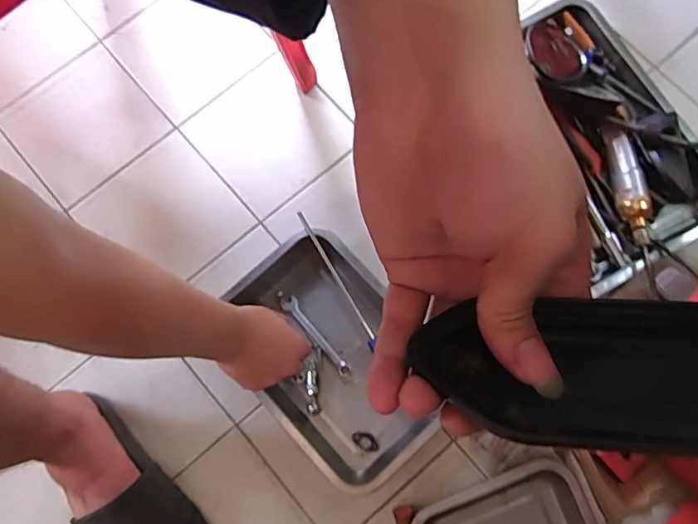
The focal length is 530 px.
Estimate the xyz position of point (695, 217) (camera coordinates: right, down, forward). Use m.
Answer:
(0.487, -0.061, 0.714)

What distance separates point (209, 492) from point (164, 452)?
0.08 metres

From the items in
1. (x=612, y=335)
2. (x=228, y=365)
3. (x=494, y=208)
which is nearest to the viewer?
(x=494, y=208)

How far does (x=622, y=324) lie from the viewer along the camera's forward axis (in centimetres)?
18.8

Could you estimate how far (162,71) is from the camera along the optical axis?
0.86m

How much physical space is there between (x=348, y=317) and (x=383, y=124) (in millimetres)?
548

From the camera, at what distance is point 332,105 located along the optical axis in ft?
2.71

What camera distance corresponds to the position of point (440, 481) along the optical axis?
64.9 cm

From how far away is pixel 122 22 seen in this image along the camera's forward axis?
92.1cm

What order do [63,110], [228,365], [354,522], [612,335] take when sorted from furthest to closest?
[63,110] > [354,522] > [228,365] > [612,335]

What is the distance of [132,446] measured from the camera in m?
0.67

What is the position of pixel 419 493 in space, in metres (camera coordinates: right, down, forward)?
(0.091, 0.298, 0.645)

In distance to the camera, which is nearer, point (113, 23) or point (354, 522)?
point (354, 522)

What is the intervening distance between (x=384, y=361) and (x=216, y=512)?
0.57 metres

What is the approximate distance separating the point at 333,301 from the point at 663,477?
475 mm

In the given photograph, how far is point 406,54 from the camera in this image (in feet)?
0.58

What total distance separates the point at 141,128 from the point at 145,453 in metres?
0.48

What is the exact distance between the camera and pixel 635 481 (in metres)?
0.61

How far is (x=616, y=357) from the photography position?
18.3 cm

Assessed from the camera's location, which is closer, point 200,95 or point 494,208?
point 494,208

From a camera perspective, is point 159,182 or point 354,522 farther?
point 159,182

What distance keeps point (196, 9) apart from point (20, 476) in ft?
2.32

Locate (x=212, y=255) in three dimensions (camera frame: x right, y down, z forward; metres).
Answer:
(-0.189, -0.006, 0.760)
